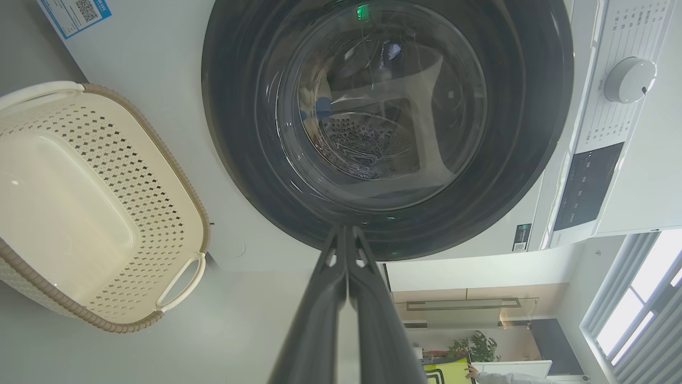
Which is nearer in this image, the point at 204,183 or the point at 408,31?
the point at 408,31

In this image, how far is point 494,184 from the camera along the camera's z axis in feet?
1.261

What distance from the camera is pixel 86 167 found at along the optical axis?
0.377 m

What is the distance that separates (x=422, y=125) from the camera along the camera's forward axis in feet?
1.316

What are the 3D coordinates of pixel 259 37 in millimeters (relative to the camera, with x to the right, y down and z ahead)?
(-101, -203, 312)

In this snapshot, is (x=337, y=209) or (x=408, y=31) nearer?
(x=408, y=31)

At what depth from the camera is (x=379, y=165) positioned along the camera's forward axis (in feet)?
1.481

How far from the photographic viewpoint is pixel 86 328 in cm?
39.4

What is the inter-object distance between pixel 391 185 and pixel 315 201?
13.6 cm

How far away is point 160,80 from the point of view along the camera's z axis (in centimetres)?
37.3

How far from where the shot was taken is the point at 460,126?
15.21 inches

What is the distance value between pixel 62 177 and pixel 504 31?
0.608 m

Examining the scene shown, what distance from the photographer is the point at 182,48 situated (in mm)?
343

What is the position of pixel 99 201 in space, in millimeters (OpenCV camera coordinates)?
(-380, -4, 393)

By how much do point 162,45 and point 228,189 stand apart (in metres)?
0.230

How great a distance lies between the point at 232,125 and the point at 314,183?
15.6 centimetres
